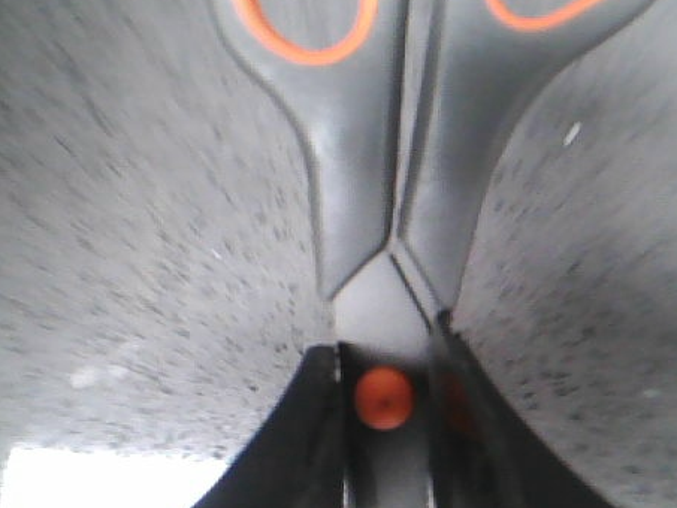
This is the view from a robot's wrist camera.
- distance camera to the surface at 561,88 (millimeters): 249
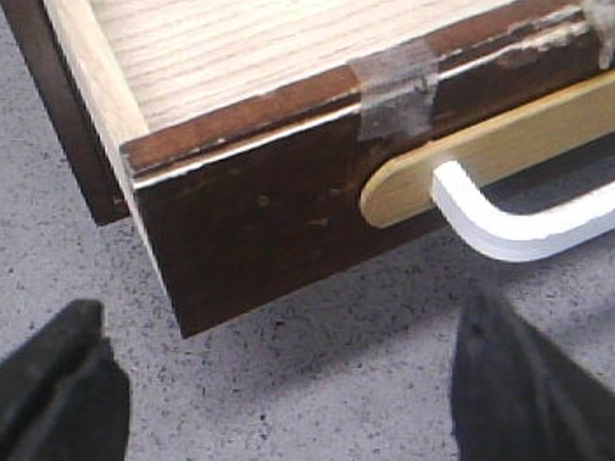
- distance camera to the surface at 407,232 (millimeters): 249
